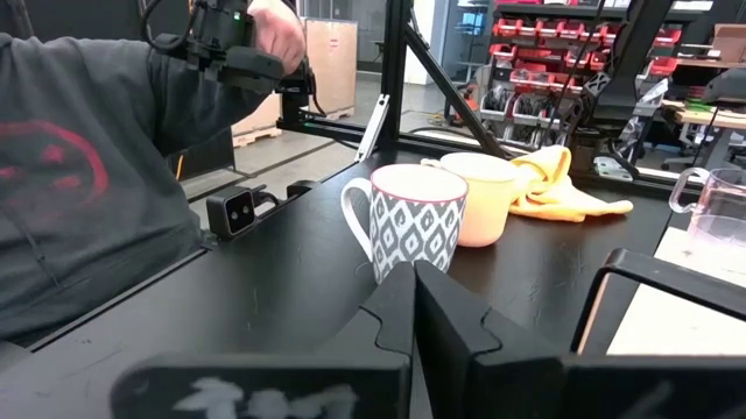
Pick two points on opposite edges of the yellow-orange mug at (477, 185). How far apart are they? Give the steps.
Real size ≈ 10.5 cm
Opposite edges: (462, 153), (501, 235)
Size in the image = √((501 - 462)² + (235 - 153)²) = 91 px
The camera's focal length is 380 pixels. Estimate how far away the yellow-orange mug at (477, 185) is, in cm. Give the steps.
Depth = focal length · real size / size in the image = 380 · 10.5 / 91 = 43.8 cm
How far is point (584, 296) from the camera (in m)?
0.364
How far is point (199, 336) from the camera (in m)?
0.290
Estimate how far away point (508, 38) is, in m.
2.129
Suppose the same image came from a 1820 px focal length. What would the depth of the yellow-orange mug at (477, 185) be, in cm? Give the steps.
Depth = focal length · real size / size in the image = 1820 · 10.5 / 91 = 210.0 cm
